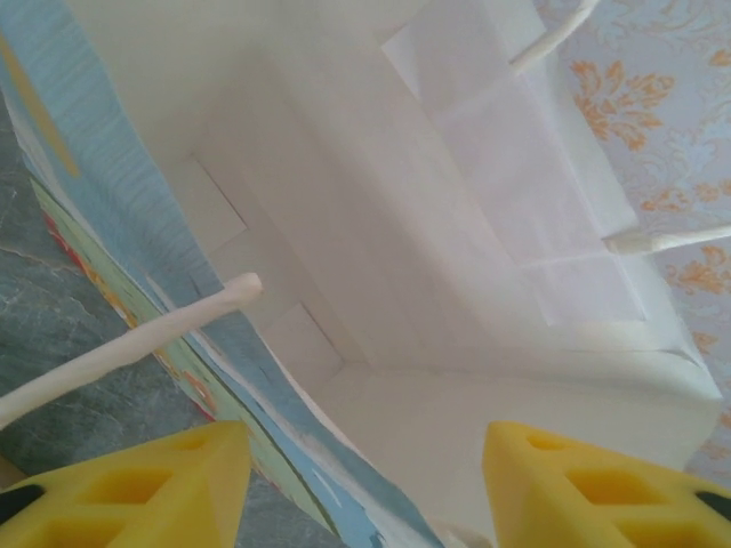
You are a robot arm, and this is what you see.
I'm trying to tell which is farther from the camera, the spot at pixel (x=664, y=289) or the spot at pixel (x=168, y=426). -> spot at pixel (x=168, y=426)
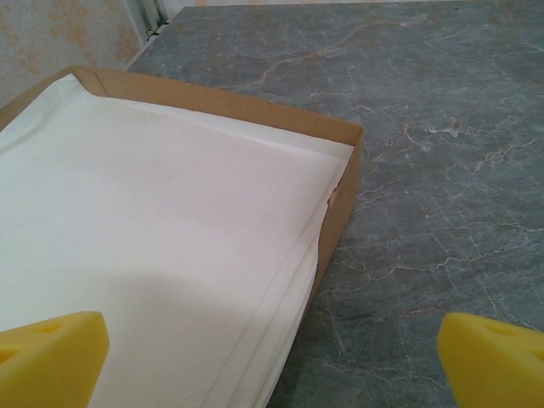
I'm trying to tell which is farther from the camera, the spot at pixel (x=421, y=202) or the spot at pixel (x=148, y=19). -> spot at pixel (x=148, y=19)
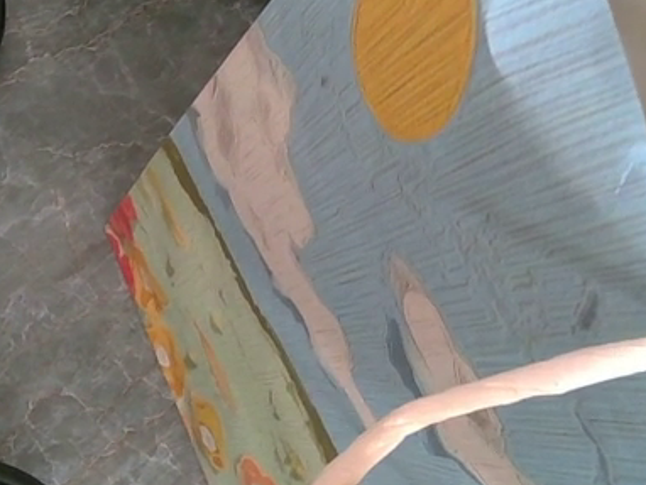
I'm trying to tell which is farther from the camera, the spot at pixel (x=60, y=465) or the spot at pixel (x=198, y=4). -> spot at pixel (x=198, y=4)
